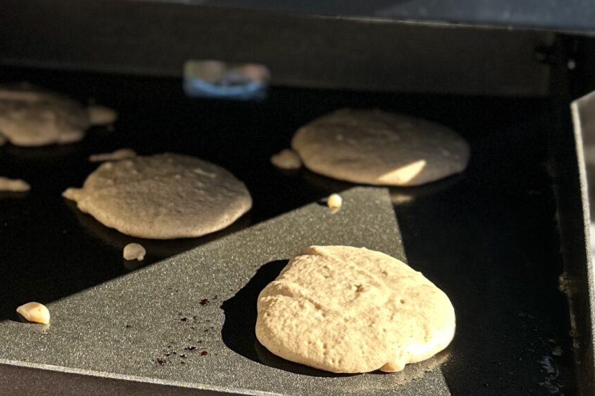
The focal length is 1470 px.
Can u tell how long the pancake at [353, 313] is ~85 mm.
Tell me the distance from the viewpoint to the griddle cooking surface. ~686 mm.
